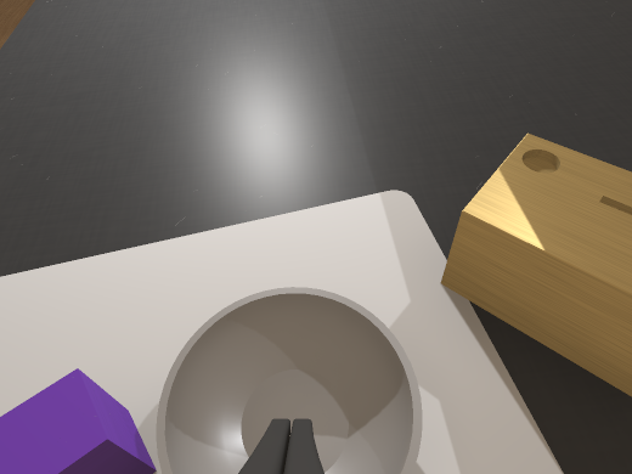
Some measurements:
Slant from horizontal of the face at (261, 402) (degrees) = 0
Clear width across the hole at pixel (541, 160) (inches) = 0.7
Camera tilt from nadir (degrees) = 39
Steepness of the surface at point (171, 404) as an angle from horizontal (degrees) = 76
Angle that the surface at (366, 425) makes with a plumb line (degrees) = 56
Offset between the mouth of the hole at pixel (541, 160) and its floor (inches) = 0.2
